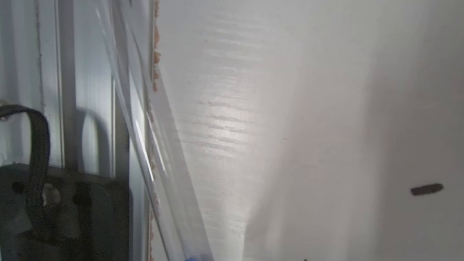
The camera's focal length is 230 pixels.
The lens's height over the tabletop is 11 centimeters.
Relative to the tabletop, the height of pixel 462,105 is 0 centimeters.
